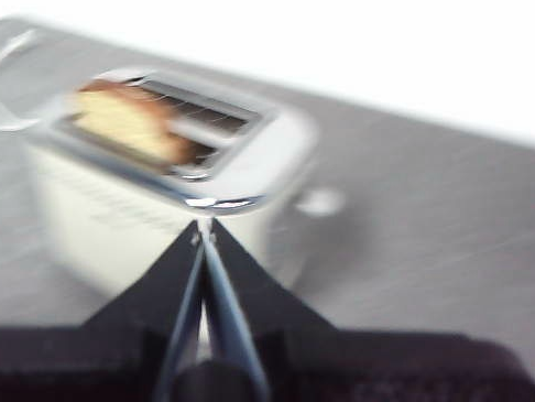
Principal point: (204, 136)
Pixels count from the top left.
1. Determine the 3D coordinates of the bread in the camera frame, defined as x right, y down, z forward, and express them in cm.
[-6.2, -1.6, 40.0]
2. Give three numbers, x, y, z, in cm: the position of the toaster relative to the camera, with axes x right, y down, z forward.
[-7.7, 6.2, 42.0]
